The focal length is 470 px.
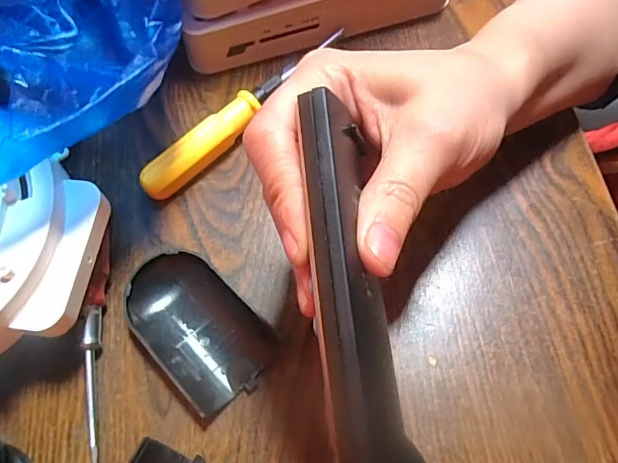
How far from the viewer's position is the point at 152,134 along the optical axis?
0.292m

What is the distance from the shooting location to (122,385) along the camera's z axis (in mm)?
227

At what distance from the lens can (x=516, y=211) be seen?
0.263 meters

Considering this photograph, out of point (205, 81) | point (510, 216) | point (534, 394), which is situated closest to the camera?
point (534, 394)

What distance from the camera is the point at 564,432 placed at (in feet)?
0.708

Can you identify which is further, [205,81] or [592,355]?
[205,81]

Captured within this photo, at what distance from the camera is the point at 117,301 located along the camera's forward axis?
246 millimetres

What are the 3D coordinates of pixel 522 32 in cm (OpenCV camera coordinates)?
(8.5, -8.0, 19.7)

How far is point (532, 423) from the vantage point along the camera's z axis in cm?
21.8

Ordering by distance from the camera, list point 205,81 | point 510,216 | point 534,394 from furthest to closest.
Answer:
point 205,81 → point 510,216 → point 534,394

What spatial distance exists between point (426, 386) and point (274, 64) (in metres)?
0.215

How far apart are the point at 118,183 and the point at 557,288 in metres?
0.246

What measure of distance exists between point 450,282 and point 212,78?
0.645 ft

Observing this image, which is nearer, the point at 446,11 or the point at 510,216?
the point at 510,216

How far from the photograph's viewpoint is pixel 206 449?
214 millimetres

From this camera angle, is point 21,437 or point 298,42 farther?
point 298,42

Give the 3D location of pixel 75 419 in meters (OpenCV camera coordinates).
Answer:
(-0.113, 0.091, 0.220)

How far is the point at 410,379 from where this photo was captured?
22.7cm

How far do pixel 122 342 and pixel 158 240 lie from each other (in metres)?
0.059

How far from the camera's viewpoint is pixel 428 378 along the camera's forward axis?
227 millimetres

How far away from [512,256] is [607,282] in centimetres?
4.6

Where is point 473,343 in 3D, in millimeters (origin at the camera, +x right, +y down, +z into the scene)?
(80, 55, 233)

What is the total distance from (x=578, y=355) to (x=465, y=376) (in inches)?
2.16
